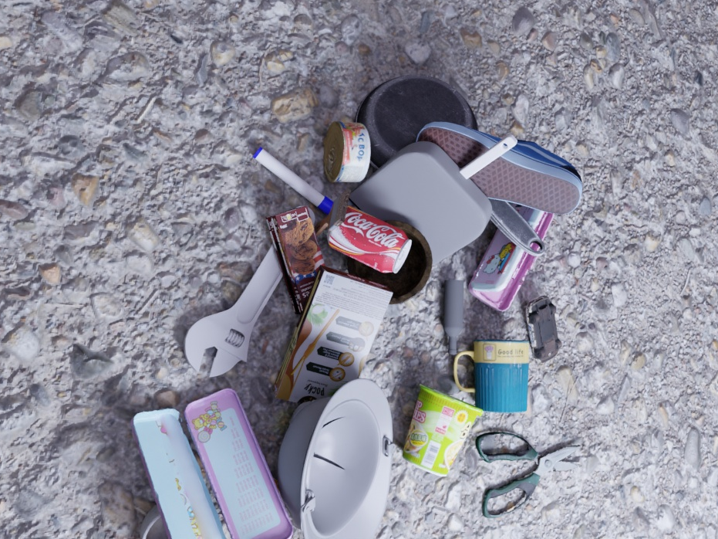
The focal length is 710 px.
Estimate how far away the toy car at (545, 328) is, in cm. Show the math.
Edges: (538, 297), (547, 360)
True size ≈ 10.2 cm
Size in the image = √((547 - 538)² + (360 - 297)²) = 64 px
Depth = focal length · true size / size in the image = 710 · 10.2 / 64 = 113.2 cm
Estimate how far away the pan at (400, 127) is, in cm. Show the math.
Edges: (366, 95), (542, 252)
True size ≈ 34.6 cm
Size in the image = √((542 - 366)² + (252 - 95)²) = 236 px
Depth = focal length · true size / size in the image = 710 · 34.6 / 236 = 104.1 cm
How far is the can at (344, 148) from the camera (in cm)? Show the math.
Edges: (347, 122), (347, 182)
True size ≈ 8.6 cm
Size in the image = 182 - 122 = 60 px
Depth = focal length · true size / size in the image = 710 · 8.6 / 60 = 101.8 cm
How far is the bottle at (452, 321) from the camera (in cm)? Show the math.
Edges: (453, 279), (452, 355)
True size ≈ 11.6 cm
Size in the image = √((453 - 452)² + (355 - 279)²) = 76 px
Depth = focal length · true size / size in the image = 710 · 11.6 / 76 = 108.4 cm
